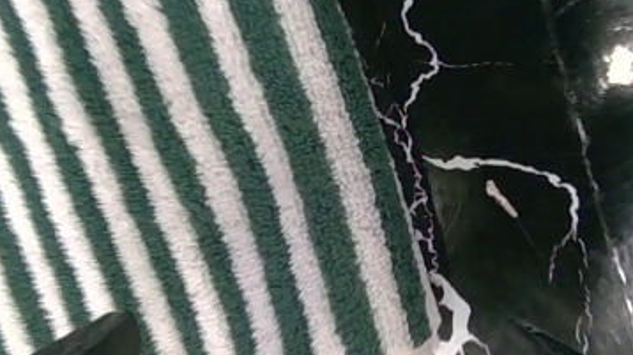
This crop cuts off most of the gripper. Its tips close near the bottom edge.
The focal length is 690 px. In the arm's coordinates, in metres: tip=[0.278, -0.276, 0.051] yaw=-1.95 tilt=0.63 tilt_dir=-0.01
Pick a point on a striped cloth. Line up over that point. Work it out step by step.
Striped cloth: pixel (62, 90)
Where the gripper would land: (338, 310)
Offset right in the picture ≈ -0.076 m
Offset up in the picture ≈ 0.049 m
Picture right, in the arm's axes = (cos(yaw), sin(yaw)) = (cos(-1.95), sin(-1.95)) = (-0.370, -0.929)
Picture up, in the arm's axes = (-sin(yaw), cos(yaw)) = (0.929, -0.370)
Move = offset right × picture right + offset up × picture up = -0.076 × (-0.370, -0.929) + 0.049 × (0.929, -0.370) = (0.074, 0.052) m
Goal = tip + move = (0.278, -0.276) + (0.074, 0.052) = (0.352, -0.224) m
Distance to move = √(0.074² + 0.052²) = 0.090 m
Lined up to begin with (within 0.02 m)? 0.090 ≥ 0.02, so no
